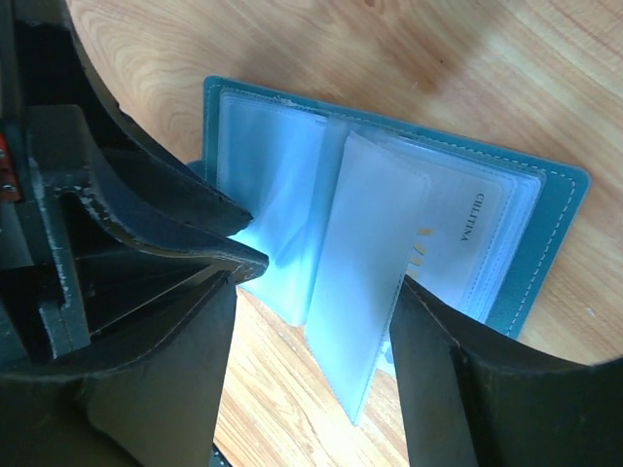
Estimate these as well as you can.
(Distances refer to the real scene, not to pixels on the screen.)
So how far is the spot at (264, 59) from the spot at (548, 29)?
Approx. 0.110 m
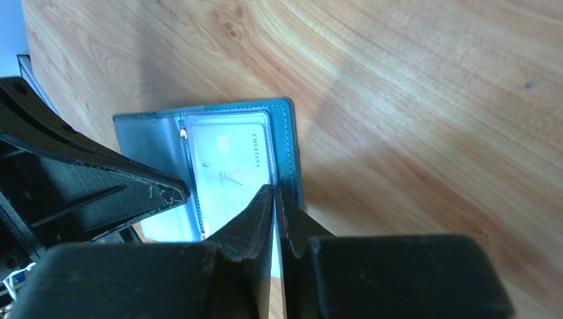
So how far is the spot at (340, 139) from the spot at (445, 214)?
Approx. 0.049 m
